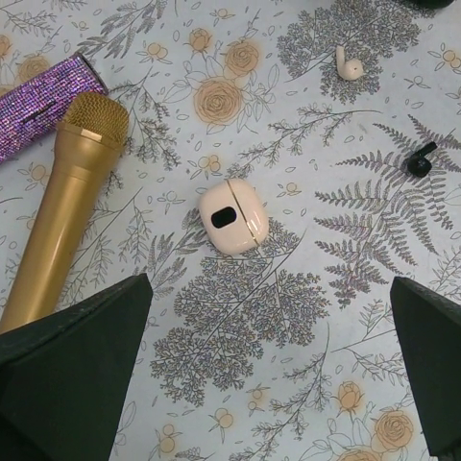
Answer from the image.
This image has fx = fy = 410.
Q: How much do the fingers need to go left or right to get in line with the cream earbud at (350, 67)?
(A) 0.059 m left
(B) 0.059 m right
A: (B)
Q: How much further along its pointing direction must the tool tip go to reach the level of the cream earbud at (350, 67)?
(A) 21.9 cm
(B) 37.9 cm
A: (A)
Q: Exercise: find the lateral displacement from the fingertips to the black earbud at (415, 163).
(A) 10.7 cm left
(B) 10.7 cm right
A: (B)
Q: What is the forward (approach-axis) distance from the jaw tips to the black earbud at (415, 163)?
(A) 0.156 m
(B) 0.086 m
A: (A)
